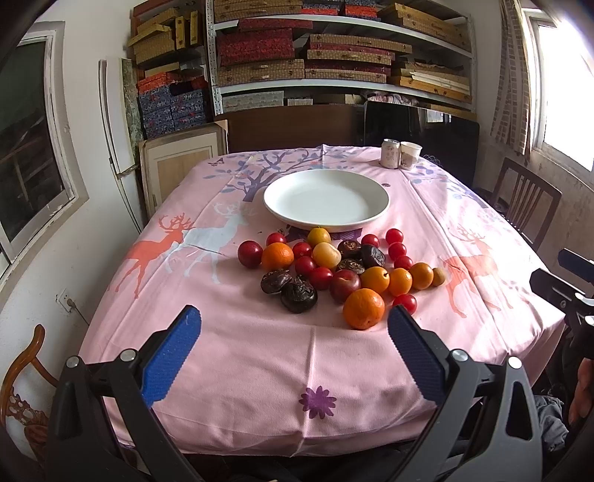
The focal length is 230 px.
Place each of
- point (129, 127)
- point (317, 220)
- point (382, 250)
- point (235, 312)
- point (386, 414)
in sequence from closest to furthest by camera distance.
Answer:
point (386, 414) < point (235, 312) < point (382, 250) < point (317, 220) < point (129, 127)

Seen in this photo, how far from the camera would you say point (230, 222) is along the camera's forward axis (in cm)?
43.8

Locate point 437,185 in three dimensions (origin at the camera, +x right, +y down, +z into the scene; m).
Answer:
(0.417, -0.171, 0.552)

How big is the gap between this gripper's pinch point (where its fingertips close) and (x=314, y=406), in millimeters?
123

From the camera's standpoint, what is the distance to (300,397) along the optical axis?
17.9 centimetres

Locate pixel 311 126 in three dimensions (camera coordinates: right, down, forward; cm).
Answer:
(11.2, -74.4, 130.2)

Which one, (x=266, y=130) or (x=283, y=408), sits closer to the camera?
(x=283, y=408)

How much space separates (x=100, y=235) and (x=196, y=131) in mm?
881

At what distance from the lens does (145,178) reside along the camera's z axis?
1.300 metres

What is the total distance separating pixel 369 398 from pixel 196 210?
0.481m

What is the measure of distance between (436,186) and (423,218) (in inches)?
8.25

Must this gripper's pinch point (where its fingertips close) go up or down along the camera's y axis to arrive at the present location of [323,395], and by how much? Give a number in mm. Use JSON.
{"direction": "down", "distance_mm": 106}

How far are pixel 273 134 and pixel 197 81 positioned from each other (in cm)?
74.1

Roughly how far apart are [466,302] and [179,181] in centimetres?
157.6

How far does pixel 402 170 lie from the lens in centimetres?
65.5

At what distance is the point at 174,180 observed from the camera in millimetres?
1344

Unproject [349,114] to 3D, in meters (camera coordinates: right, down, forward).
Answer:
(0.354, -0.829, 1.255)

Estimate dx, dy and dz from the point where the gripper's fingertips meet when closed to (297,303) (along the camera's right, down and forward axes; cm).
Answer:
(0.4, 3.5, 13.5)

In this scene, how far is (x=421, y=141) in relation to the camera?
124.4 cm

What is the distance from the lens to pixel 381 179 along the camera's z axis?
23.50 inches

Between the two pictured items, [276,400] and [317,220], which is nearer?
[276,400]

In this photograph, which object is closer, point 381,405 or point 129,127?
point 381,405

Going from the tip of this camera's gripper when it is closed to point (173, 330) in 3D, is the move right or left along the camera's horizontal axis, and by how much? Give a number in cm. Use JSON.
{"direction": "left", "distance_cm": 4.9}

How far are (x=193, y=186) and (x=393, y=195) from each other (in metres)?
0.541

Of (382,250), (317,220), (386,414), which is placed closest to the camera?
(386,414)

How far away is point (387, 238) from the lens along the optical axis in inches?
14.40

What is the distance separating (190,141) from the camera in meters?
1.250
